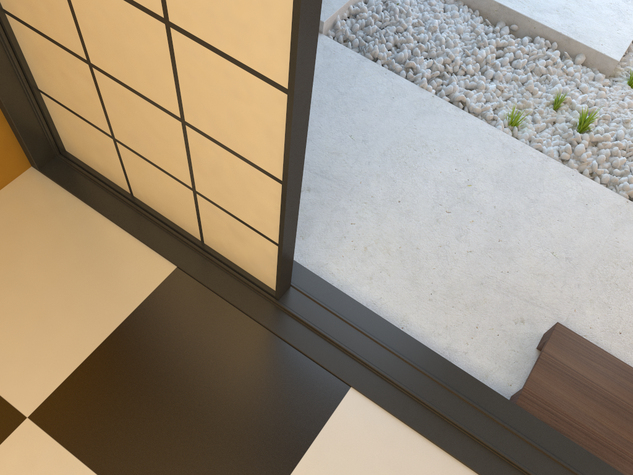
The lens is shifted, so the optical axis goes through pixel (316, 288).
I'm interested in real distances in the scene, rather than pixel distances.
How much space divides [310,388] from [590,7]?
246 cm

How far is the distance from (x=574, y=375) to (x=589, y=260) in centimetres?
55

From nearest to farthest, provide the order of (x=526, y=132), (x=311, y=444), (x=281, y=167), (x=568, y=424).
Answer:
1. (x=281, y=167)
2. (x=311, y=444)
3. (x=568, y=424)
4. (x=526, y=132)

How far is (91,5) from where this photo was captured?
1.17 metres

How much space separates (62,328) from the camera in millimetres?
1595

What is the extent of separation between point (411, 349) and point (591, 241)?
0.96 metres

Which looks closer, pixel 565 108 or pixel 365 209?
pixel 365 209

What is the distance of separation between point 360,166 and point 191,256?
2.66 ft

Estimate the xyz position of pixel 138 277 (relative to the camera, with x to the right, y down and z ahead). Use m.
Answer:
(-0.55, -0.04, 1.70)

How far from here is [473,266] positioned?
1.99 meters

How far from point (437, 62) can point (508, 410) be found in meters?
1.66

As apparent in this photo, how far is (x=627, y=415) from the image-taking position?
1.67 m

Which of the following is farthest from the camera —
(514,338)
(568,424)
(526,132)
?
(526,132)

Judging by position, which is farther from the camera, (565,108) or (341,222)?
(565,108)

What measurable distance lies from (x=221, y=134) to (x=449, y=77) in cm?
163

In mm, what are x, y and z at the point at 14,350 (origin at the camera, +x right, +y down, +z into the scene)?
(-858, 174, 1550)

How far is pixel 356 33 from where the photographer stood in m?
2.59

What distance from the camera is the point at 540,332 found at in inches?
74.4

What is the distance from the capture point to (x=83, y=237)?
1.74 meters

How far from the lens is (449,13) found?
2710 mm

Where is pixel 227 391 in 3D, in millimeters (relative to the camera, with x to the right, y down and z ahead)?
(-254, 290, 1553)

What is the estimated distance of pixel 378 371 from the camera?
1.60 metres

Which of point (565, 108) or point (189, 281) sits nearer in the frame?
point (189, 281)
